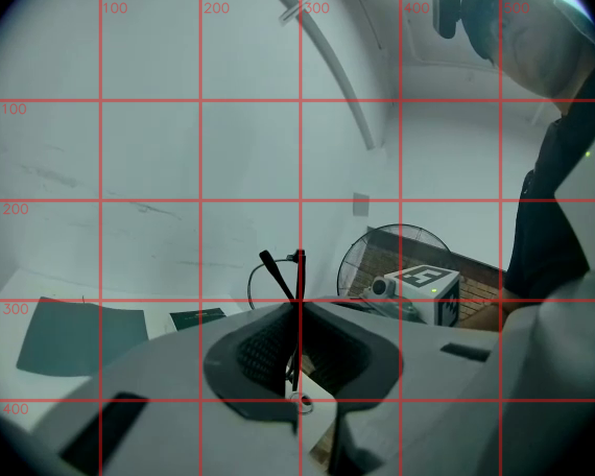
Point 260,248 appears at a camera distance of 74 cm.
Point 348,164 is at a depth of 111 cm.
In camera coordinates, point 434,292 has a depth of 12 cm.
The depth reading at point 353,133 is 103 cm.
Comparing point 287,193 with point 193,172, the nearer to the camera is point 193,172.
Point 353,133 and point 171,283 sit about 143 cm from each other.
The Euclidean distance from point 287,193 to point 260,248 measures 30 cm.
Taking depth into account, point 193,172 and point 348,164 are 106 cm apart.
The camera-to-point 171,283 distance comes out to 47 cm.
